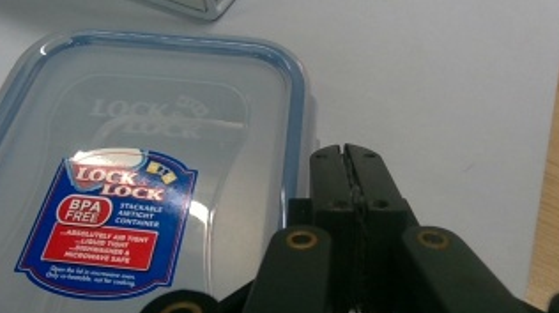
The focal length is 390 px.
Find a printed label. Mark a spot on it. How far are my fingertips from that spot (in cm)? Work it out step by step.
Where the fingertips would meet: pixel (339, 184), depth ≈ 11.2 cm
Printed label: pixel (107, 223), depth ≈ 13.6 cm
Forward = object depth − fingertip depth = 13.6 − 11.2 = 2.4 cm
Right of the fingertips ≈ -8.1 cm
Down from the fingertips ≈ 1.6 cm
Distance = √(forward² + right² + down²) = √(2.4² + (-8.1)² + 1.6²) = 8.6 cm
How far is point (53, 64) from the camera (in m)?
0.181
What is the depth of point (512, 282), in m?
0.144
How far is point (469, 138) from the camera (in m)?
0.172
